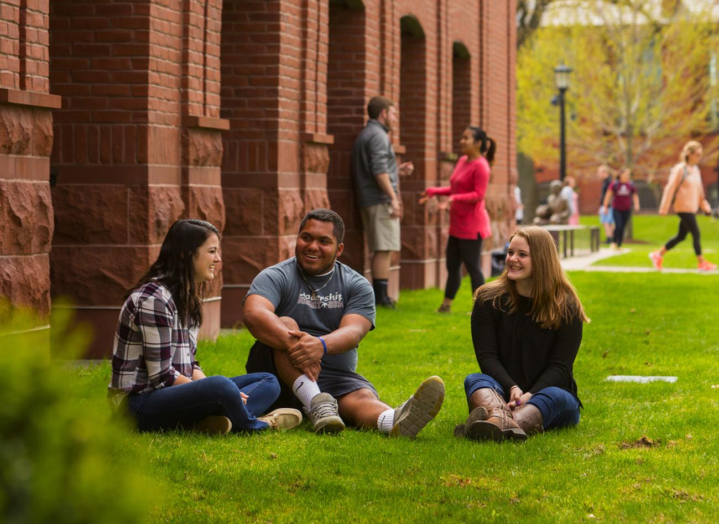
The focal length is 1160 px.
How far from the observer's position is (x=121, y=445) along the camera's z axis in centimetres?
184

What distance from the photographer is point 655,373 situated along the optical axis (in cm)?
862

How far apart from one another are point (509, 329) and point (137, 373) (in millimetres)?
2014

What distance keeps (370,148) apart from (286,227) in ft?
7.33

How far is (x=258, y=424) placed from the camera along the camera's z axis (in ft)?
19.9

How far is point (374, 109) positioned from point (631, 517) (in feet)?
30.9

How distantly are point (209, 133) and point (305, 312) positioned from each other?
4.15m

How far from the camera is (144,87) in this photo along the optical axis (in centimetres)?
920

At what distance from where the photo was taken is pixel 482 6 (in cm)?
2047

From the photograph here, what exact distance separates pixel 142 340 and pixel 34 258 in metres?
2.12

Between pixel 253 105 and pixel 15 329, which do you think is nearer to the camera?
pixel 15 329

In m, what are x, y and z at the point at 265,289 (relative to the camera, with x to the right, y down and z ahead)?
(-0.51, 0.15, 6.25)

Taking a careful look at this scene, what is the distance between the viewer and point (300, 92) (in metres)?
12.2

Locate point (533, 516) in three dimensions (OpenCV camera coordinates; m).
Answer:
(0.67, 0.98, 4.46)

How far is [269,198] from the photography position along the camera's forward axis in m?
11.4

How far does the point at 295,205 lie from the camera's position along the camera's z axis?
11766mm

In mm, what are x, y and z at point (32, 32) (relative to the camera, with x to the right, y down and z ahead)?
(-2066, -1452, 7348)

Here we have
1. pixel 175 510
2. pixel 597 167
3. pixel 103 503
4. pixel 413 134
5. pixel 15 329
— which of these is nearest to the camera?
pixel 103 503

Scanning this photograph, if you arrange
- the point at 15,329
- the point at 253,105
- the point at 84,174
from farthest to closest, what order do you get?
the point at 253,105
the point at 84,174
the point at 15,329

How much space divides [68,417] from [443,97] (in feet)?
54.0

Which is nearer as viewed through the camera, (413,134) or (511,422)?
(511,422)

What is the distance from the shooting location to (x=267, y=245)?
11414 millimetres

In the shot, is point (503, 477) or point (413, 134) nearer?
point (503, 477)
